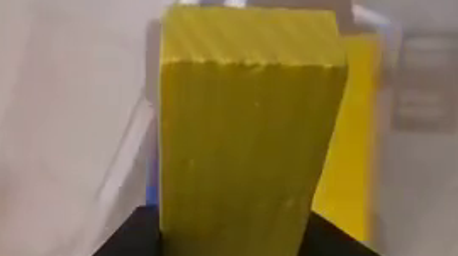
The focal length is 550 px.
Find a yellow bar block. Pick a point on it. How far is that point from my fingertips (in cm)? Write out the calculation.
Where the fingertips would meet: pixel (228, 240), depth ≈ 11.0 cm
Yellow bar block: pixel (245, 122), depth ≈ 7.2 cm
Ahead = object depth − fingertip depth = 7.2 − 11.0 = -3.8 cm
Right of the fingertips ≈ -0.1 cm
Down from the fingertips ≈ -2.2 cm
Total distance = √(ahead² + right² + down²) = √((-3.8)² + (-0.1)² + (-2.2)²) = 4.4 cm
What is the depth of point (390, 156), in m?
0.168
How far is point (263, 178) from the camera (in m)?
0.078
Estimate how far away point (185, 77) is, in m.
0.068
